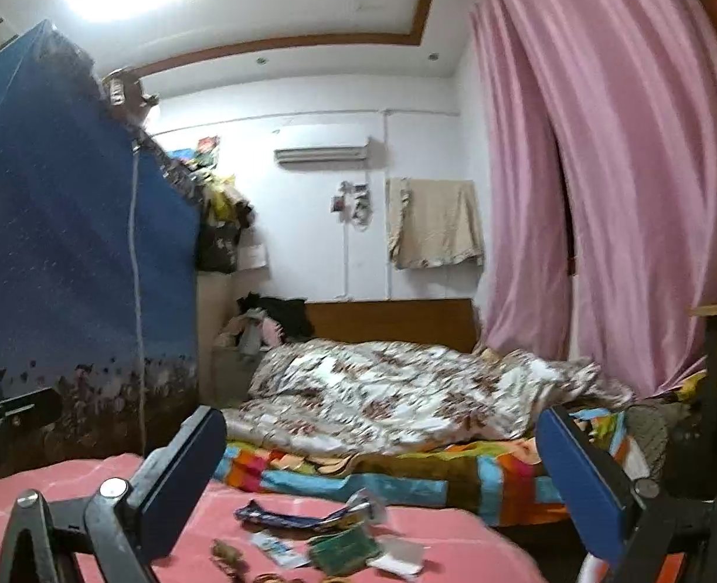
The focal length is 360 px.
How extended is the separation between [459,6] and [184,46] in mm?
2509

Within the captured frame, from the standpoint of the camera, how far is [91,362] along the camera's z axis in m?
0.94

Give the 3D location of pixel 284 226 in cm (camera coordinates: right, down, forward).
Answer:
(-61.1, -54.1, 290.8)

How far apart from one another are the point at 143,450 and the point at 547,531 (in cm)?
143.3

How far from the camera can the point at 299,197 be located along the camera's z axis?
9.651ft

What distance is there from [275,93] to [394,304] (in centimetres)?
235.5

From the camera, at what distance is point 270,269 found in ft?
9.38

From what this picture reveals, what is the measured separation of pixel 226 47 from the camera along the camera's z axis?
2.69 meters

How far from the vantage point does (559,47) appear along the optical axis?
1.19 m

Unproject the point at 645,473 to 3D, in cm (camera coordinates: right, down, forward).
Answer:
(61.6, 38.6, 51.6)

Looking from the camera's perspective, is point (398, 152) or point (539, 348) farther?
point (398, 152)

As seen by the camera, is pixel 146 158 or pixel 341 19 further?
pixel 341 19

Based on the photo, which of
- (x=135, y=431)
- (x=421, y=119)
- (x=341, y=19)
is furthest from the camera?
(x=421, y=119)

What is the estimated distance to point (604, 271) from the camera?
1151mm

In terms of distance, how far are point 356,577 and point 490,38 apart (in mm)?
2426

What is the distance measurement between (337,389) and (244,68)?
10.568 feet

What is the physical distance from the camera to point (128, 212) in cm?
125.9

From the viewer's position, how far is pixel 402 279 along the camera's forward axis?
284.6 cm

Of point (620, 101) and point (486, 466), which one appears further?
point (620, 101)

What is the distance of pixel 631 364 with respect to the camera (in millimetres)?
995

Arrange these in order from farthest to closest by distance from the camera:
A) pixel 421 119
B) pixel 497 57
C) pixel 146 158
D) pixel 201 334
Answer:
1. pixel 421 119
2. pixel 201 334
3. pixel 497 57
4. pixel 146 158

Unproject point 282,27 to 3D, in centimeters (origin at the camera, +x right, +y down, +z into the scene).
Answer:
(-71.1, -238.9, 257.1)

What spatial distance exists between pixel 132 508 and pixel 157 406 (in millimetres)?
1585
